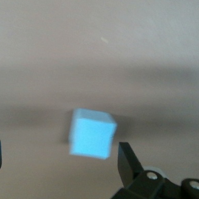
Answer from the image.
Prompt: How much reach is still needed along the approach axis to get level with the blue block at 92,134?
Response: 14.3 cm.

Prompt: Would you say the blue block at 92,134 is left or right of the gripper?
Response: Right.

